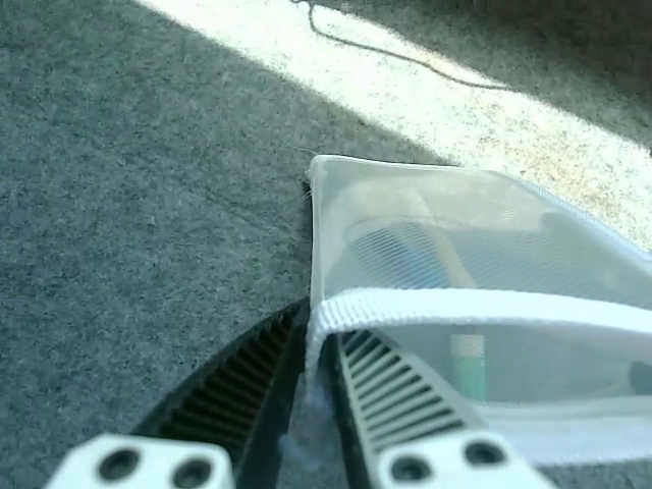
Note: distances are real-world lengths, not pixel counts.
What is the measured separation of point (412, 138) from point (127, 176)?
7.45 inches

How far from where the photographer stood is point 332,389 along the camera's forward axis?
0.111 m

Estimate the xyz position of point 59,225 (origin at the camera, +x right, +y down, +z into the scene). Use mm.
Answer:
(-164, -12, 286)

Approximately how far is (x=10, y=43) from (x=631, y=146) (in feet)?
1.434

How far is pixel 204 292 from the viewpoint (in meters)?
0.280

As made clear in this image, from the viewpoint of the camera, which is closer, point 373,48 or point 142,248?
point 142,248

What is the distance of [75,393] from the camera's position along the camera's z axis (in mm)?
262

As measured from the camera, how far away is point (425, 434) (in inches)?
3.24

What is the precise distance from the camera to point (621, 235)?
11.93 inches

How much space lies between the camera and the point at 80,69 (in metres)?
0.314

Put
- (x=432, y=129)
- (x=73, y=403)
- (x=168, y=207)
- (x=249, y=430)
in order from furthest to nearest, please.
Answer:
(x=432, y=129) → (x=168, y=207) → (x=73, y=403) → (x=249, y=430)

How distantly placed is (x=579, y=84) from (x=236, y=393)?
34.5 centimetres

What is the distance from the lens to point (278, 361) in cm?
11.0

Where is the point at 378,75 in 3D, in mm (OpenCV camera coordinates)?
(37, -120, 326)

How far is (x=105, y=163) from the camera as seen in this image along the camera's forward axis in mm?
298

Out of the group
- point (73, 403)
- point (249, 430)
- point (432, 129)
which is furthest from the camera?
point (432, 129)

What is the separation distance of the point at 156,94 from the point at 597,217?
0.306 metres

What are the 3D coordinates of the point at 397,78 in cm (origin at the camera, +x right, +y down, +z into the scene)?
(5.1, -11.8, 32.6)

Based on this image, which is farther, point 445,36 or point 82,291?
point 445,36

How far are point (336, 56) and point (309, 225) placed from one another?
0.128 meters

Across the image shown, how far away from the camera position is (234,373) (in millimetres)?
102

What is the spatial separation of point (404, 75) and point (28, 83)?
0.257m

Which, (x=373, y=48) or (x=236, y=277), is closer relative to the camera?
(x=236, y=277)
